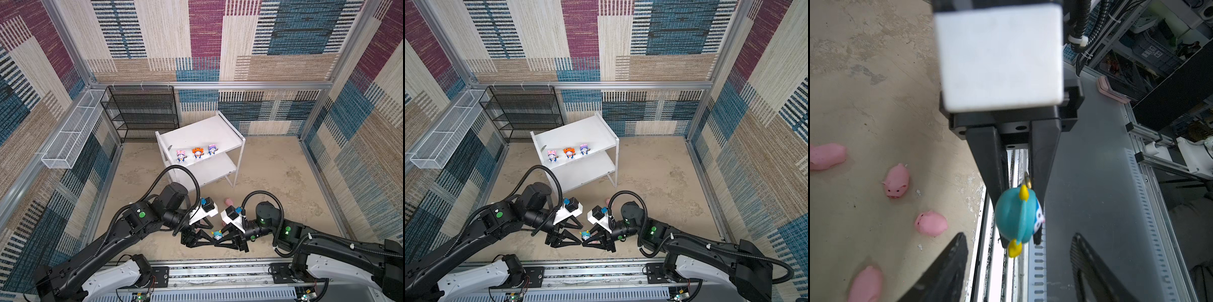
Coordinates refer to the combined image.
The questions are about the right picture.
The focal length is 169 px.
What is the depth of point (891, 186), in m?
0.262
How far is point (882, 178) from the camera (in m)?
0.282
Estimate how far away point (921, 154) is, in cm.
32.2
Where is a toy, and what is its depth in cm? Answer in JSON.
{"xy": [1019, 219], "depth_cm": 8.8}
